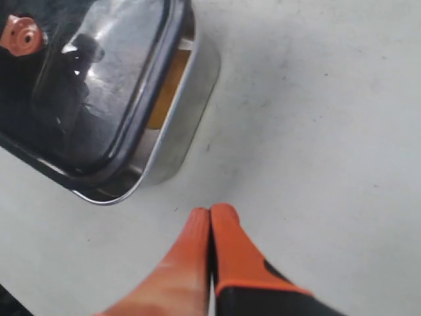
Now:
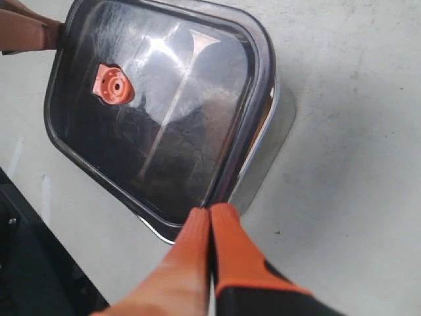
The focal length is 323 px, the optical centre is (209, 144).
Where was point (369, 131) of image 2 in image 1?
[300, 117]
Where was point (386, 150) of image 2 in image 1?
[316, 134]
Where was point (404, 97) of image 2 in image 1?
[329, 82]
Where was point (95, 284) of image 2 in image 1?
[26, 307]
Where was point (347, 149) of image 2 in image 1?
[281, 136]
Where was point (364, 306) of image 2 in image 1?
[307, 286]
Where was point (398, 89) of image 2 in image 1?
[323, 75]
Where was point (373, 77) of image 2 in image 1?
[299, 64]
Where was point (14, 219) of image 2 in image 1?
out of view
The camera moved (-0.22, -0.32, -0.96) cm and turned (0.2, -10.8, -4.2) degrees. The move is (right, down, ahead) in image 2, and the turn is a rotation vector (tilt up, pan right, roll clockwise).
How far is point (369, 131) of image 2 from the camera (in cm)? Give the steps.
Match in image 1: (300, 117)
Lens distortion: small
Without the rotation = (300, 117) rotated by (-0.2, 10.8, 4.2) degrees = (372, 126)
Disparity in y = 126 - 131 = -5 px, too small to triangulate
Estimated depth ≈ 21.8 cm
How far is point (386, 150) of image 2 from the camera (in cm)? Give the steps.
Match in image 1: (316, 134)
Lens distortion: small
Without the rotation = (316, 134) rotated by (-0.2, 10.8, 4.2) degrees = (389, 145)
Disparity in y = 145 - 150 = -5 px, too small to triangulate
Estimated depth ≈ 21.1 cm
